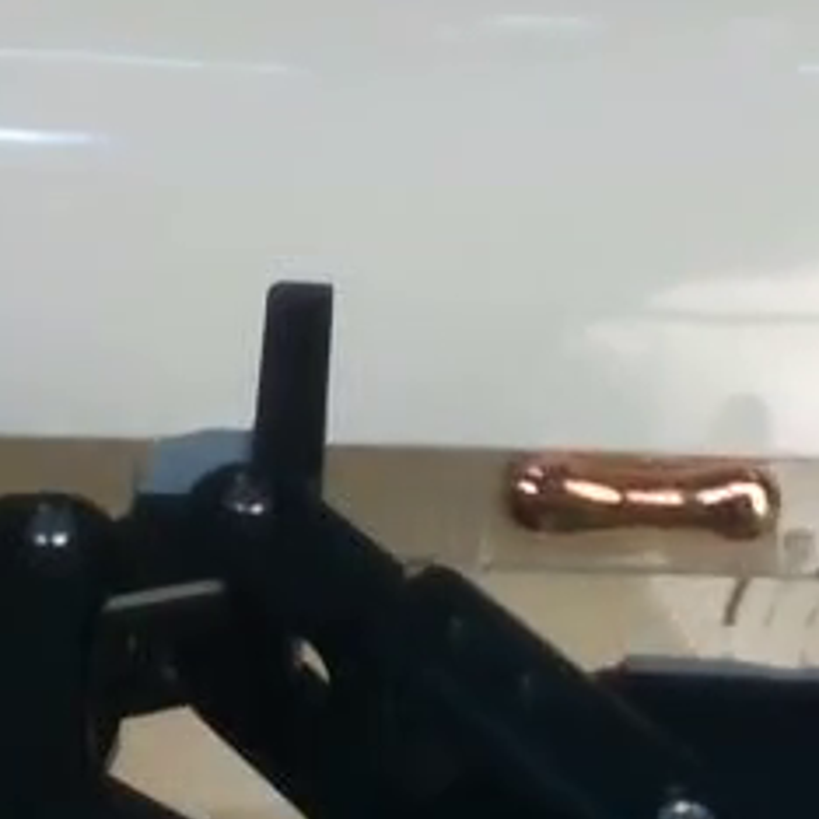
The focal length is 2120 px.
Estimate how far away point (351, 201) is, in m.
0.344
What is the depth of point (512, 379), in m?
0.339
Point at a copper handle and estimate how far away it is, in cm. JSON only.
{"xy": [645, 495], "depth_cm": 33.6}
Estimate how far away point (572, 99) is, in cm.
35.0
